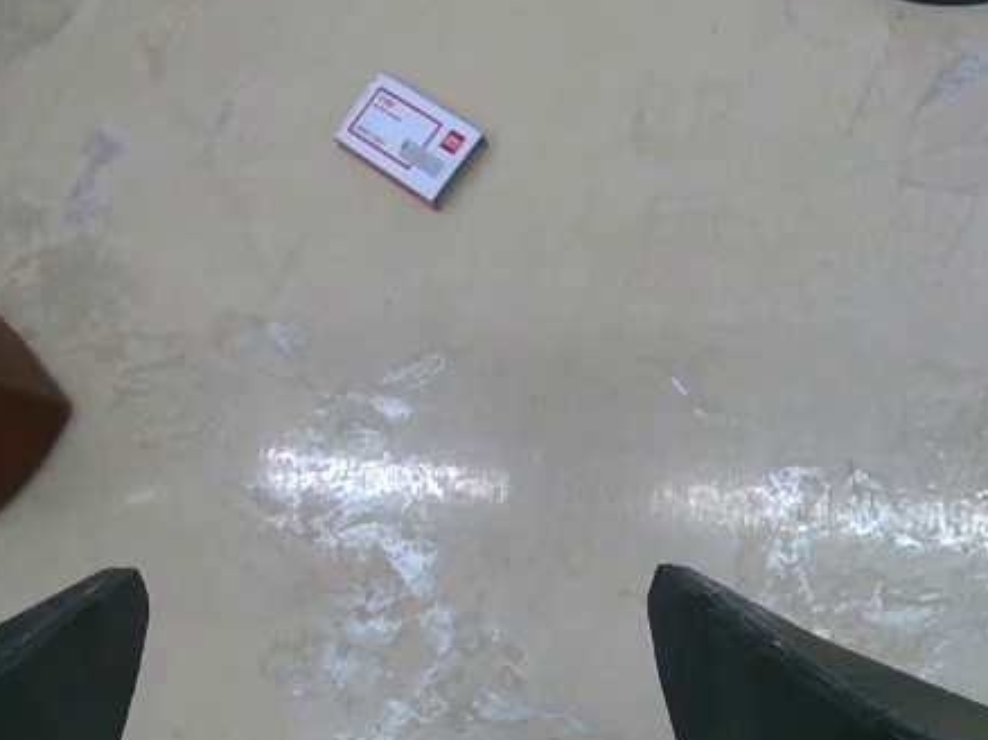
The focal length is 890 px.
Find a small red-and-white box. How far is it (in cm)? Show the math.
Position in the image: (395, 129)
Edge pixels: (387, 174), (435, 103)
Span in pixels = sqrt((435 - 387)^2 + (174 - 103)^2) = 86 px
Actual span: about 4.0 cm
Distance from the camera = focal length * actual span / span in pixels = 890 * 4.0 / 86 = 41.4 cm
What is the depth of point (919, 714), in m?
0.082
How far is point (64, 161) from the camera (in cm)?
51.4
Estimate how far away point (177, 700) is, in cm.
43.3
